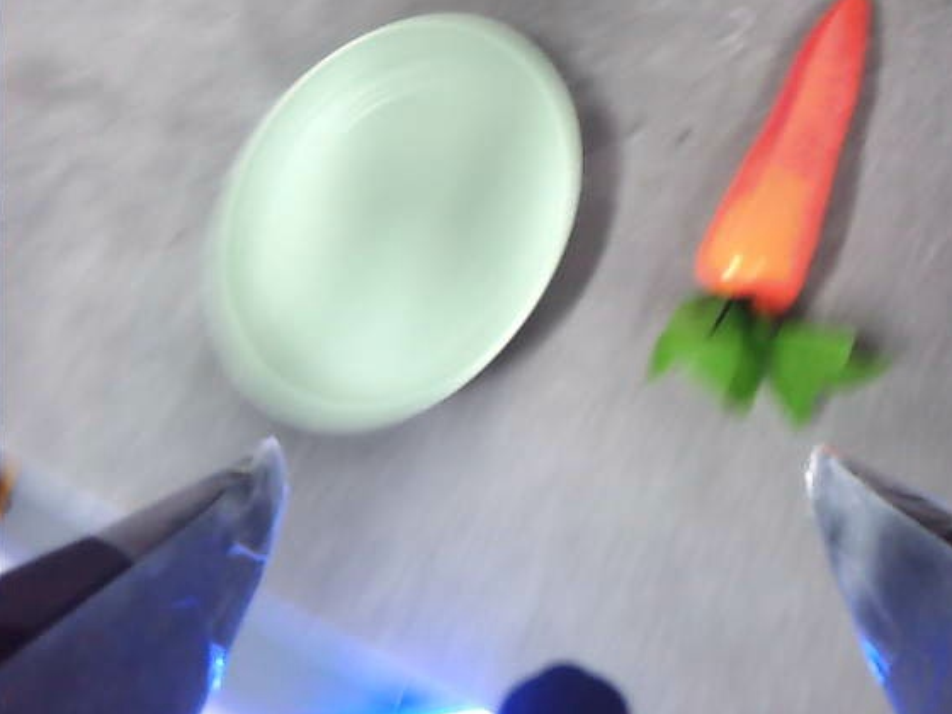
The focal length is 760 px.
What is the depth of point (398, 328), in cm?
37.3
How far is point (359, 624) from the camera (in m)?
0.340
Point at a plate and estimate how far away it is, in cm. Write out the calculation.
Pixel: (396, 204)
Edge pixels: (250, 399), (533, 46)
Size in pixels = sqrt((533 - 250)^2 + (399 - 46)^2) = 452 px
Actual size ≈ 23.1 cm
Depth = focal length * actual size / size in pixels = 760 * 23.1 / 452 = 38.8 cm
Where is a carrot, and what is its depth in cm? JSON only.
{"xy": [755, 254], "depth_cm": 27.7}
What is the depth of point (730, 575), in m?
0.287
